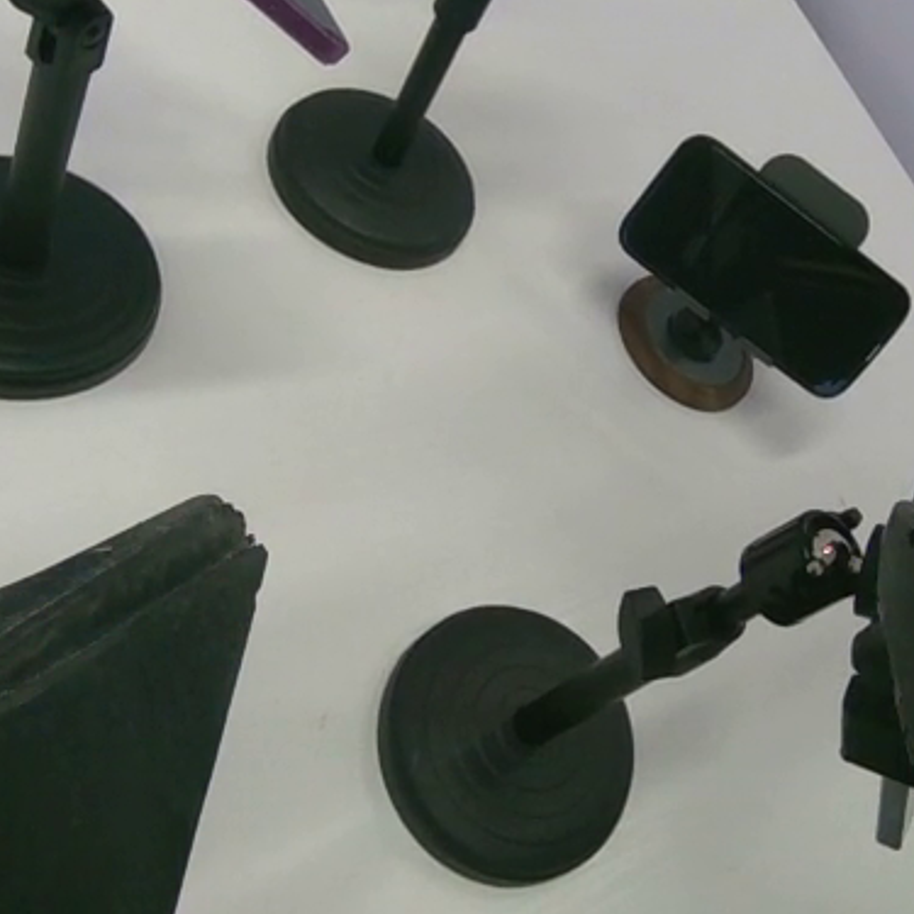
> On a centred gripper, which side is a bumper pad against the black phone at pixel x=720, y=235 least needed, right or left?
Left.
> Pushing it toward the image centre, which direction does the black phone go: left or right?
Left.
